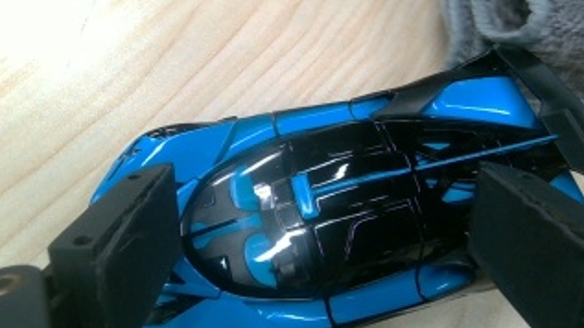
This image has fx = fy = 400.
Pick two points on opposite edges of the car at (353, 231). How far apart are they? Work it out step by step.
Actual span ≈ 6.2 cm
Opposite edges: (323, 105), (375, 319)
Span in pixels = sqrt((375 - 323)^2 + (319 - 105)^2) = 220 px
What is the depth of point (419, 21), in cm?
17.3
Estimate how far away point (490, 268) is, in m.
0.082
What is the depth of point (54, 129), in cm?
13.9
